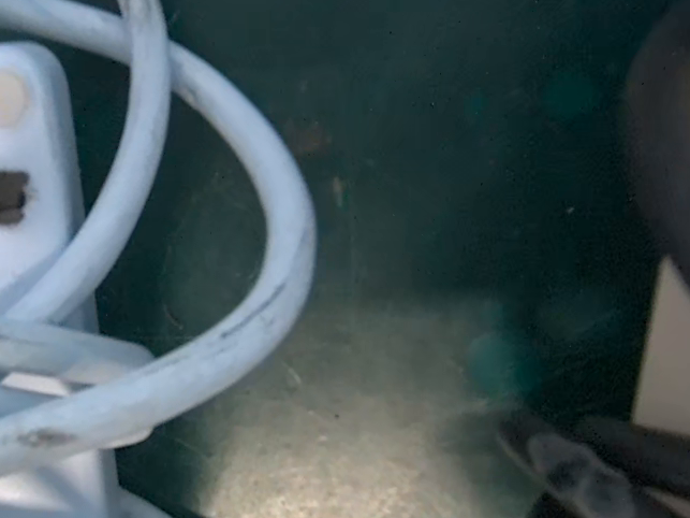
Is the distance from the camera to the point at 603,89 smaller than the distance from the camera to the point at 20,155?
Answer: No
I want to know how far the point at 388,365 is from the camera. [cm]
Answer: The distance between the camera and the point at 388,365 comes out to 15.6 centimeters.
What depth does the camera see the point at 575,396 at? [cm]
Answer: Relative to the camera, the point at 575,396 sits at a depth of 15.7 centimeters.
What's the depth of the point at 361,481 in this frame? [cm]
Answer: Measured from the camera, the point at 361,481 is 16.0 centimeters away.
Is the point at 443,307 less than 34 centimeters out from the lens?
Answer: Yes
Please report the distance between the lens and the point at 410,83. [cm]
Answer: The distance between the camera and the point at 410,83 comes out to 14.8 centimeters.
